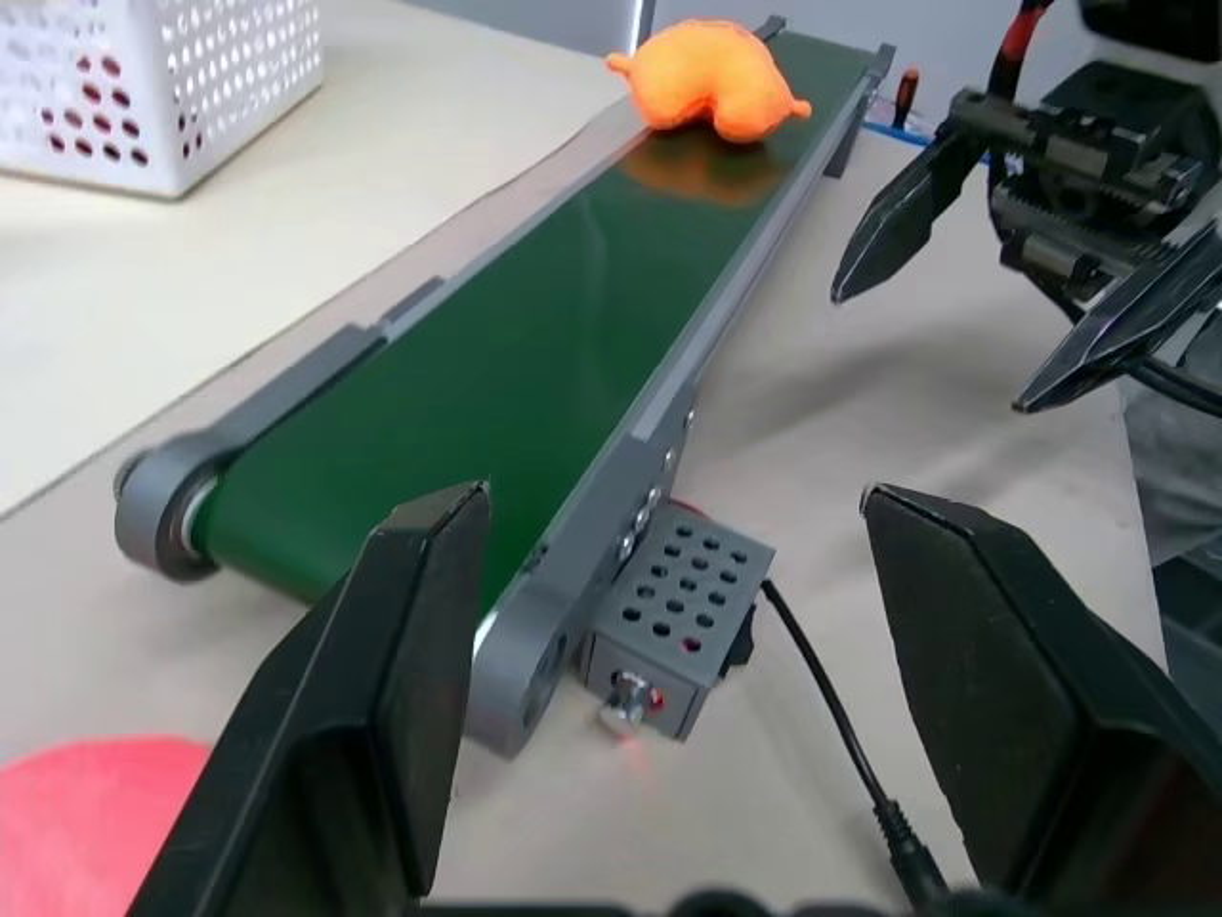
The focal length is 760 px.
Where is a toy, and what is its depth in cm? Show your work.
Pixel: (713, 79)
Edges: (642, 117), (771, 56)
Size in pixels = √((771 - 642)² + (117 - 56)²) = 143 px
Physical size ≈ 7.9 cm
Distance from the camera = focal length × physical size / size in pixels = 760 × 7.9 / 143 = 42.0 cm
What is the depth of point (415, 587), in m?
0.071
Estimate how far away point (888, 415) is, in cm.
35.7
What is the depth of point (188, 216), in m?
0.411
